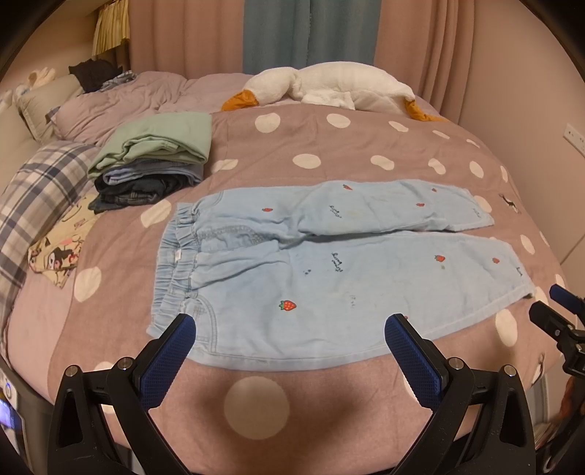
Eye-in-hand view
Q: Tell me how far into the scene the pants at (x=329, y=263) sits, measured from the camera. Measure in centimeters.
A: 30.6 cm, roughly.
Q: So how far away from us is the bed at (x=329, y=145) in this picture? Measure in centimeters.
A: Depth: 52.6 cm.
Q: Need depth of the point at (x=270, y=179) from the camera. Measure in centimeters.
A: It's about 43.6 cm away.
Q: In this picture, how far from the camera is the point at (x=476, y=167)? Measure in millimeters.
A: Close to 536 mm.
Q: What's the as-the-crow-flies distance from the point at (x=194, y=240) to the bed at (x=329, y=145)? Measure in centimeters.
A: About 40.4 cm.
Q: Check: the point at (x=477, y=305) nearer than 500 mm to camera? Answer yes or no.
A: yes
